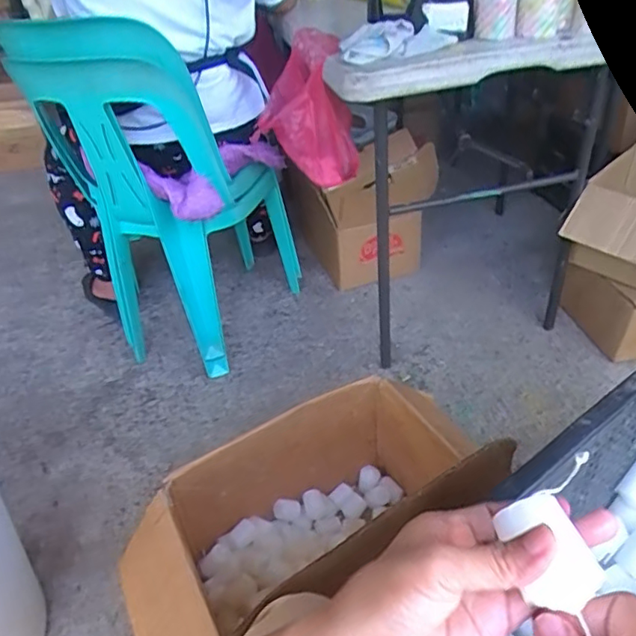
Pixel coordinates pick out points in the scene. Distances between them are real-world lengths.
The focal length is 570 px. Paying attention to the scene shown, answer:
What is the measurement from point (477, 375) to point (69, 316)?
1274 mm

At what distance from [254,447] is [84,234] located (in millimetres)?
998

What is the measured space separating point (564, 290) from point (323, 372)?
63.5cm

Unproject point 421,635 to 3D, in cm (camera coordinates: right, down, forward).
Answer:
(4.7, 14.5, 26.0)

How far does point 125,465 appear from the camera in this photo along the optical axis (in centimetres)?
128.4

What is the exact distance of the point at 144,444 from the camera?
1.333m

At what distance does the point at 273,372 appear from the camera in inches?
57.82

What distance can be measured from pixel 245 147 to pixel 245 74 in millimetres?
146

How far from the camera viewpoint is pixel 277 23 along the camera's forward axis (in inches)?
51.42

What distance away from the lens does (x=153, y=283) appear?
73.30 inches

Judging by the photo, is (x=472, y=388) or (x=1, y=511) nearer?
(x=1, y=511)

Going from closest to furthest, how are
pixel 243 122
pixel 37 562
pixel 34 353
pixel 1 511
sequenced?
pixel 1 511 < pixel 37 562 < pixel 243 122 < pixel 34 353

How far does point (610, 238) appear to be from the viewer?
3.990ft

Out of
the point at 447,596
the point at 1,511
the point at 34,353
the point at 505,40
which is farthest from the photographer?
the point at 34,353

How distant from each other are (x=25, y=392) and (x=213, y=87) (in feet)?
3.210

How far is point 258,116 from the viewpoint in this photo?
3.987 feet

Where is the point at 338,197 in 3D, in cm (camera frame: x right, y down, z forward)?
(5.2, -30.3, 143.0)

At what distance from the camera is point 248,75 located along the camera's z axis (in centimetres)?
117.7

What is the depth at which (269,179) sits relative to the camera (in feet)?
4.491

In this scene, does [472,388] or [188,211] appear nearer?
[188,211]

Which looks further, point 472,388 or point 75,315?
point 75,315

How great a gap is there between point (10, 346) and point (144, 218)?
0.813m

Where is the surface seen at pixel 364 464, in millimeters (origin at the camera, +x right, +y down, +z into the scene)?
(87, 278, 1084)
